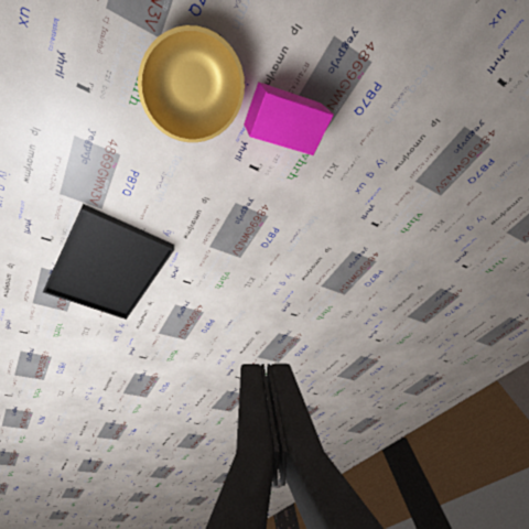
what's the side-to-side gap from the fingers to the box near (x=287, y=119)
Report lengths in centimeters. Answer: Right: 3.7 cm
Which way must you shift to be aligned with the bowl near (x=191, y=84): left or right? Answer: Left
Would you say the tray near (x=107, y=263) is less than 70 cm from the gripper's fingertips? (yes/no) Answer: Yes
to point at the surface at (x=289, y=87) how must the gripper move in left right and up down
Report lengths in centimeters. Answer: Right: 4.2 cm, up: 10.7 cm
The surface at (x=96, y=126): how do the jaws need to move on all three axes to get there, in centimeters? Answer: Left: 12.6 cm, up: 7.6 cm, forward: 23.9 cm
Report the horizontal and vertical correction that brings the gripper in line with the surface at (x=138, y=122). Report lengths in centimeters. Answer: Left: 8.9 cm, up: 7.9 cm
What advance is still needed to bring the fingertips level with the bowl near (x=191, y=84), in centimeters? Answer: 23.4 cm
